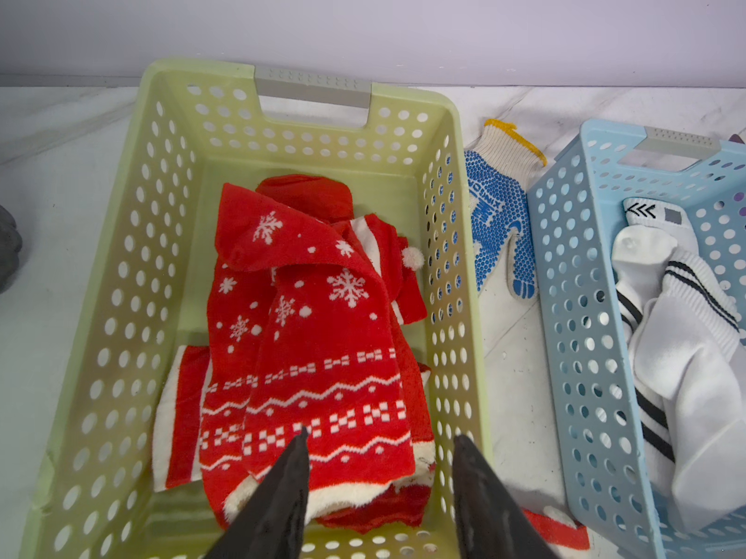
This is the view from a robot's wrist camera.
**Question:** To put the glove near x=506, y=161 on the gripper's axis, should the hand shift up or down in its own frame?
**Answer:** Up

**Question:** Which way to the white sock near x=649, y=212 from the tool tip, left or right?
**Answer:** Right

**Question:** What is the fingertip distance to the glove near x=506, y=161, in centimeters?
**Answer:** 30.2 centimeters

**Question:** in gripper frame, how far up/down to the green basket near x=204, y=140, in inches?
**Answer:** Up 2.5 inches

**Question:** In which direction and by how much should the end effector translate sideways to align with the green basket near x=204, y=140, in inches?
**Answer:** Left 5.8 inches

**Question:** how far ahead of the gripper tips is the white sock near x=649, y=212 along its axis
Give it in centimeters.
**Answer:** 25.3 centimeters

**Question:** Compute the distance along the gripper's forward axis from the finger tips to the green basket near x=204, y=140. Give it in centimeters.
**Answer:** 21.1 centimeters

